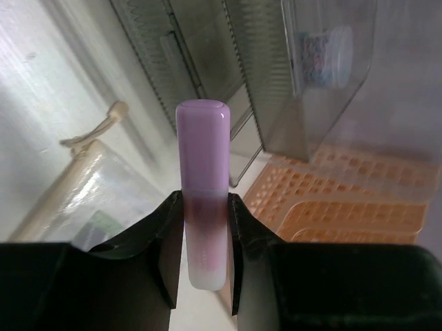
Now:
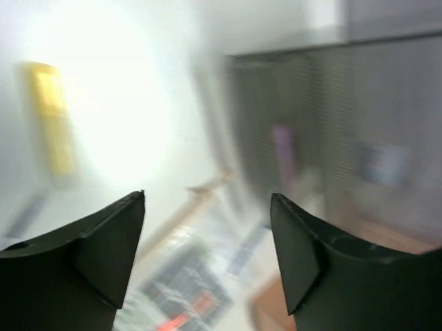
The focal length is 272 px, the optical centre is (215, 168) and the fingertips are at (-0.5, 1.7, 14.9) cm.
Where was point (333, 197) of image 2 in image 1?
[266, 119]
